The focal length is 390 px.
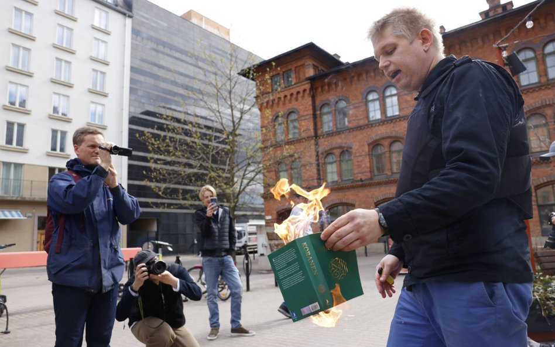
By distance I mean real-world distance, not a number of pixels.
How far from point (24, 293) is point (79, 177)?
11.6 meters

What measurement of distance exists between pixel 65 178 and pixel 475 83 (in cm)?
309

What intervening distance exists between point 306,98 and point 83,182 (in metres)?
26.9

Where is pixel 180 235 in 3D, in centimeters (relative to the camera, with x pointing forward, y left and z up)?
(4394, 1087, -696)

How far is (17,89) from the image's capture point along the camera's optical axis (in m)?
29.8

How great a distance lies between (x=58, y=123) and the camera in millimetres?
31891

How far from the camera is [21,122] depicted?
2992 centimetres

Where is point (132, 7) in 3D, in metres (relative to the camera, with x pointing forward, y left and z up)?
(40.41, 14.95, 17.16)

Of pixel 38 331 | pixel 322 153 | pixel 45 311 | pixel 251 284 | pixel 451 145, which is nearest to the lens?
pixel 451 145

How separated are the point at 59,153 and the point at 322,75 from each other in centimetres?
2191

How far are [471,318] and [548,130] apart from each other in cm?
2407

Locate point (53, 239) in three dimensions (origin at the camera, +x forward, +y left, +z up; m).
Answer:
(3.09, 1.77, -0.52)

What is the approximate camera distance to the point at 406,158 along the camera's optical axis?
1754mm

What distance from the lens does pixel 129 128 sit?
131 ft

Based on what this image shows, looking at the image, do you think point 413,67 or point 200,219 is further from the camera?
point 200,219

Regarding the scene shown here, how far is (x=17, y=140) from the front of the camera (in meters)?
29.8

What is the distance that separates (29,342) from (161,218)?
122 ft

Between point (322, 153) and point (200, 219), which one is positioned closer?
point (200, 219)

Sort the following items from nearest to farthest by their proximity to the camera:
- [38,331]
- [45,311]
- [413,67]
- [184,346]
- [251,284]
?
[413,67], [184,346], [38,331], [45,311], [251,284]

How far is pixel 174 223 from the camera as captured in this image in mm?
43438

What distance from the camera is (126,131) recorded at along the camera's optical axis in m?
36.7

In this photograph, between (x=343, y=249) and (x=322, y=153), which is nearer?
(x=343, y=249)

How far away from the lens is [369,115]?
26875 millimetres
